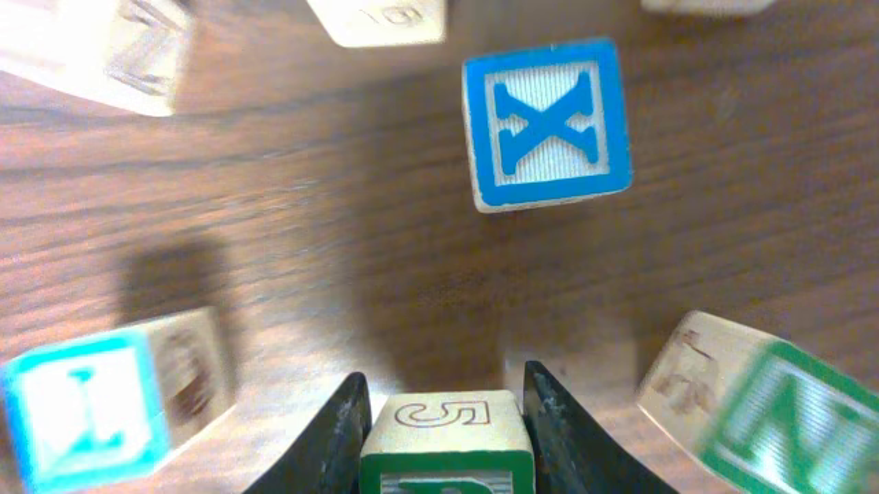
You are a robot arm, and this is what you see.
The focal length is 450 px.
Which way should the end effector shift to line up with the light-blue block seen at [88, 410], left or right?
left
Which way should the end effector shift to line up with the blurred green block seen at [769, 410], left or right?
right
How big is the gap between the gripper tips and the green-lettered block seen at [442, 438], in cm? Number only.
1.9
